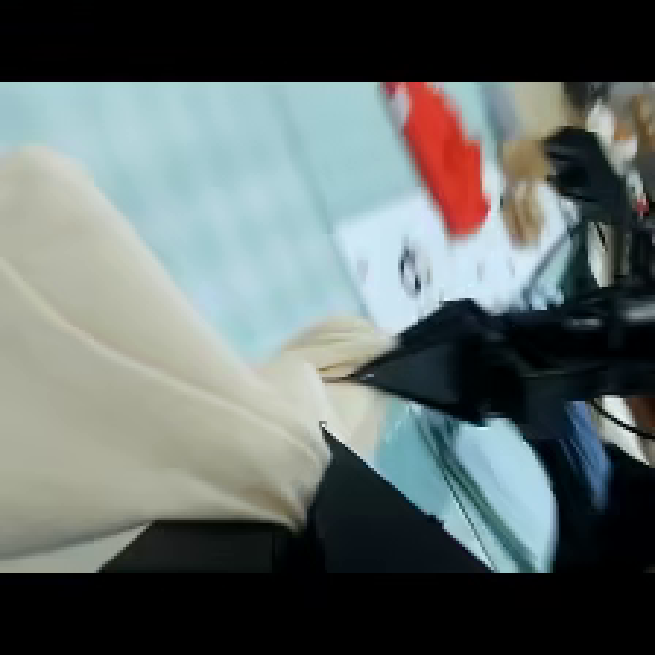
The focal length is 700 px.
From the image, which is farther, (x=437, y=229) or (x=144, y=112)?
(x=437, y=229)

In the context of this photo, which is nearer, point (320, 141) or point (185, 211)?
point (185, 211)

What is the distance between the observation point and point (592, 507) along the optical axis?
1180 millimetres

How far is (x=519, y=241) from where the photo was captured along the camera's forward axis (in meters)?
1.52

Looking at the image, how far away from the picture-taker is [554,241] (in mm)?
1716

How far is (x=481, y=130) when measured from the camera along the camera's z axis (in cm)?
155.4

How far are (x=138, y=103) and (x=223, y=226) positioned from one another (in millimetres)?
149

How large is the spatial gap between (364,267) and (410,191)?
258 millimetres

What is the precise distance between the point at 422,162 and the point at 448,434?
0.51m

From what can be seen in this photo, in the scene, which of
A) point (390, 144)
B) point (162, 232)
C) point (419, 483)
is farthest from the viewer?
point (390, 144)

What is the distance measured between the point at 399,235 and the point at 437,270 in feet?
0.36

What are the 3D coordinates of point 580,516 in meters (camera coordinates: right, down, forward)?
(0.458, 0.296, 1.170)

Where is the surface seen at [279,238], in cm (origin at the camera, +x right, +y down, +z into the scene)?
(-3.1, -11.9, 83.1)

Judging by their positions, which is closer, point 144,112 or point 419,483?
point 144,112

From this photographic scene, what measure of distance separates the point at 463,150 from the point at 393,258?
46.6cm

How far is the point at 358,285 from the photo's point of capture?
945 mm

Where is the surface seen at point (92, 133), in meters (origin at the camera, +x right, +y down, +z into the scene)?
(-0.195, -0.189, 0.643)

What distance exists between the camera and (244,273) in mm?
762

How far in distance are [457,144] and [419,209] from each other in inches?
11.15

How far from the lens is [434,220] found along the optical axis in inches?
47.48

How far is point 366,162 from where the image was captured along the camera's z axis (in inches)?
41.99

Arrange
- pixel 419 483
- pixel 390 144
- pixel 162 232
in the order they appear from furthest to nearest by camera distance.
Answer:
pixel 390 144 → pixel 419 483 → pixel 162 232

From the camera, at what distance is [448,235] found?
48.63 inches
